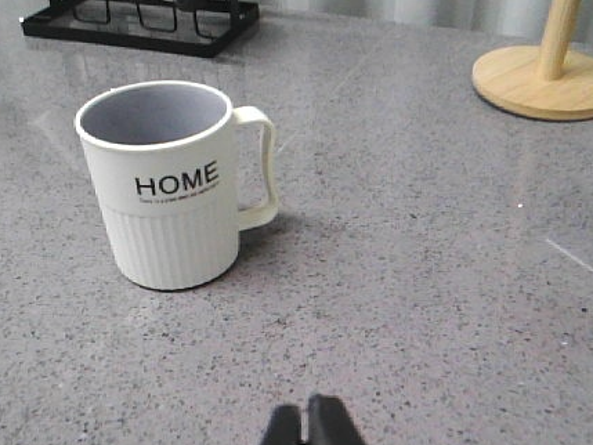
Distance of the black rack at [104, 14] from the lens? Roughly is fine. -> 76 cm
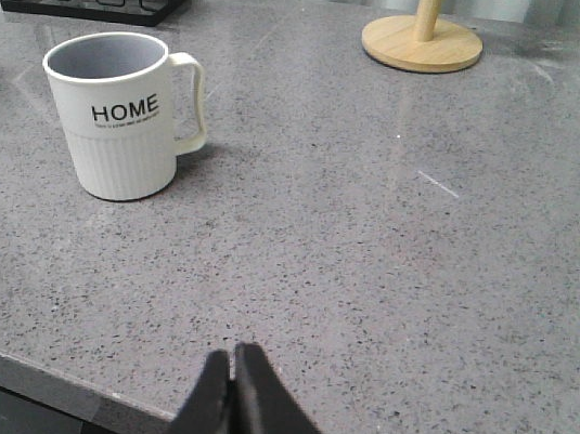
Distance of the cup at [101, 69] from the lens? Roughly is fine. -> 39 cm
